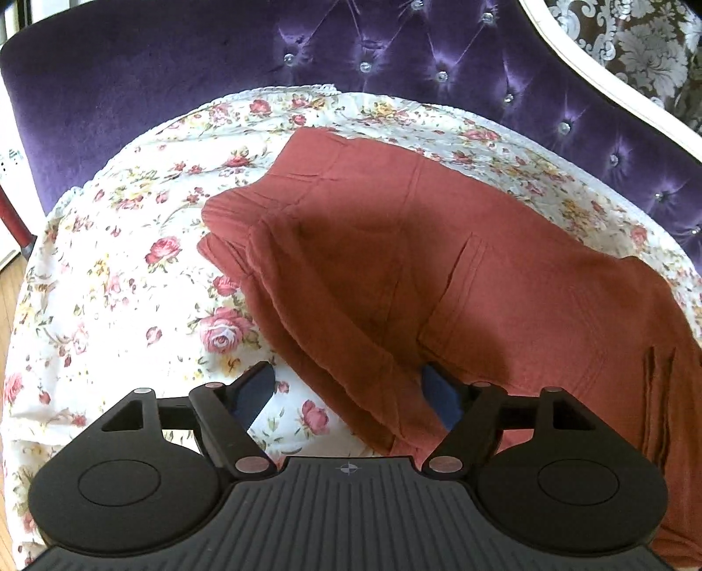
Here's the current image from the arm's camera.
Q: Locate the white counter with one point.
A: Not in frame.
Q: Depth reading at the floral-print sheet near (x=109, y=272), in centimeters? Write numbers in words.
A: Eighteen centimetres.
